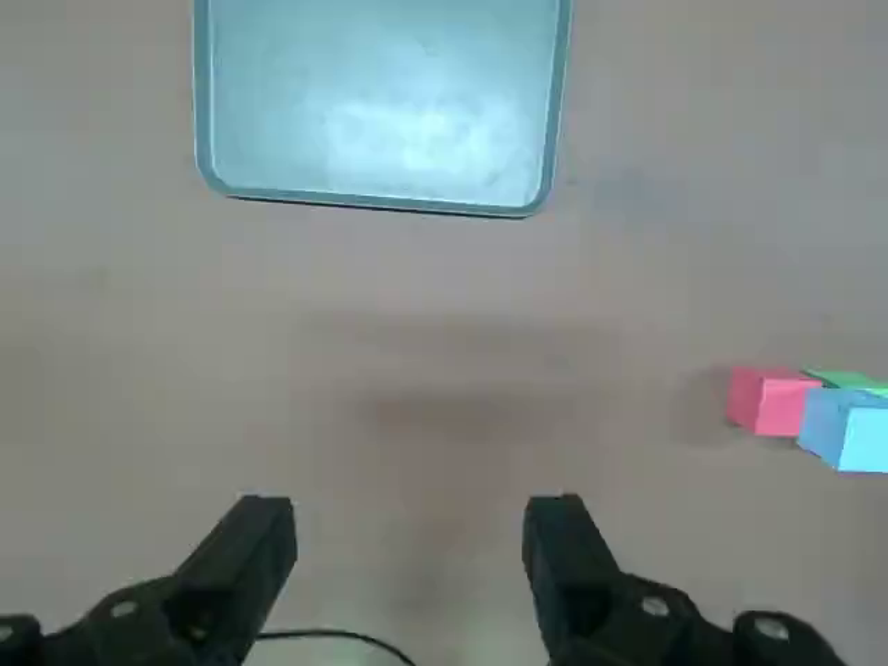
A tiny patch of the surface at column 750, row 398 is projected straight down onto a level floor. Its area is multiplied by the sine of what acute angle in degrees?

2

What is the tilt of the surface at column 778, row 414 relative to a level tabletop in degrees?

2

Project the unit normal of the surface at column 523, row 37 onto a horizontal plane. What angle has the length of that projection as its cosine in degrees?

89

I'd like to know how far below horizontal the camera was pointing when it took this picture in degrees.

78

